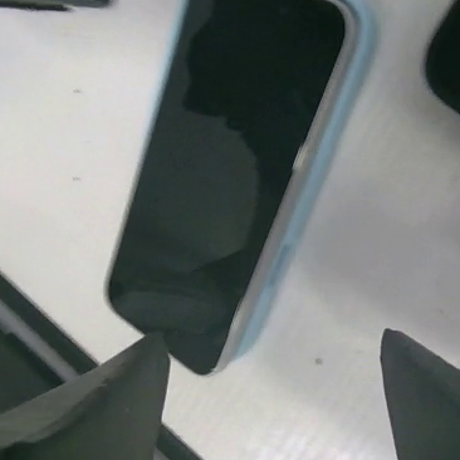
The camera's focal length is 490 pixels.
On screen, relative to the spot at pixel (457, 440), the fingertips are higher.
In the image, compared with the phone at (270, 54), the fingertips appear lower.
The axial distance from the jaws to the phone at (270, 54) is 3.5 inches.
